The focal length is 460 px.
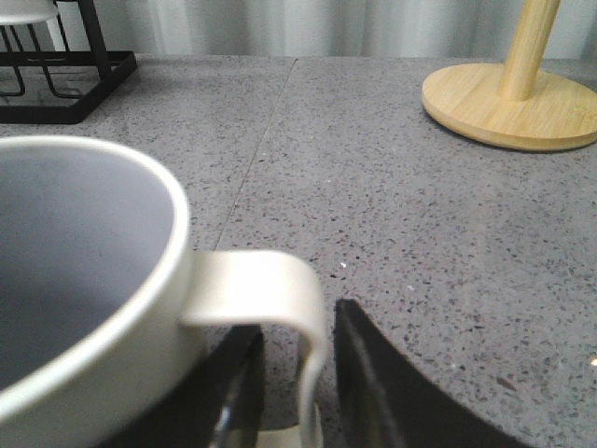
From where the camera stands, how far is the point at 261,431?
0.440 ft

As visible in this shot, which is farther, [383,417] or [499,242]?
[499,242]

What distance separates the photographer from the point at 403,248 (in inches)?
8.56

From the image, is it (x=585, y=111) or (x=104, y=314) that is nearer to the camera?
(x=104, y=314)

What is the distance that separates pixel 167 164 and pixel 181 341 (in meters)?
0.226

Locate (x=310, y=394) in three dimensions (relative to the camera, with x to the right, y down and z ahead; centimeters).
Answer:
(0.3, 4.0, 10.3)

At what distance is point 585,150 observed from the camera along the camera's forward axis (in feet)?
0.956

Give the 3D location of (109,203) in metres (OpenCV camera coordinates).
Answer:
(-0.042, -0.002, 0.105)

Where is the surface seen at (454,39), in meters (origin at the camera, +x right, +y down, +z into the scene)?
(0.154, -0.168, 0.449)

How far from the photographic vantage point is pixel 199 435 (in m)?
0.063

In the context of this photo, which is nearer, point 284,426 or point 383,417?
point 383,417

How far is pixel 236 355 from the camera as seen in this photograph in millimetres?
87

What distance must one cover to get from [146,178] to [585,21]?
49.7 cm

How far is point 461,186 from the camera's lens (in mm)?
261

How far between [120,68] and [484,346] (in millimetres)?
367

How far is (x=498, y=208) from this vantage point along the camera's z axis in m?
0.243

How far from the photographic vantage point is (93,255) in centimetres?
11.3

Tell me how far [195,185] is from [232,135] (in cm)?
6.5

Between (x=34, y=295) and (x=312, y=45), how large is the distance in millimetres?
412

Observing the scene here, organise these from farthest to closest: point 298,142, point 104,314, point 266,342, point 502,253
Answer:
point 298,142, point 502,253, point 266,342, point 104,314

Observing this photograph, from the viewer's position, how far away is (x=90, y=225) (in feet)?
0.358

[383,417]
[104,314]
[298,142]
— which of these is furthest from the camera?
[298,142]

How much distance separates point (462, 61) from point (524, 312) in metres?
0.322
